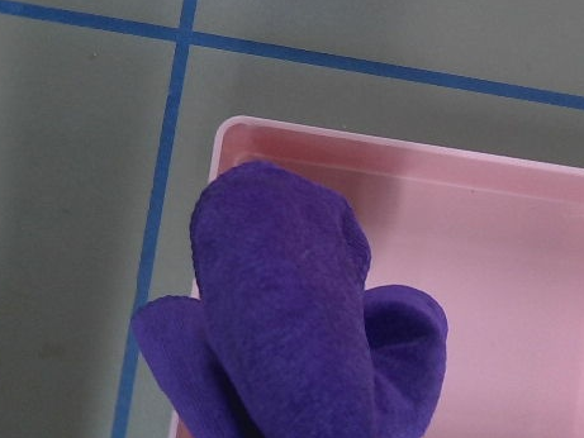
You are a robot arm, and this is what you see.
### So how far away from us is point 563,390 in this picture (mm)?
454

### What's the distance from my viewpoint to point 47,76 (mm)?
419

### So how far is point 61,172 from point 497,85 (mm)?
333

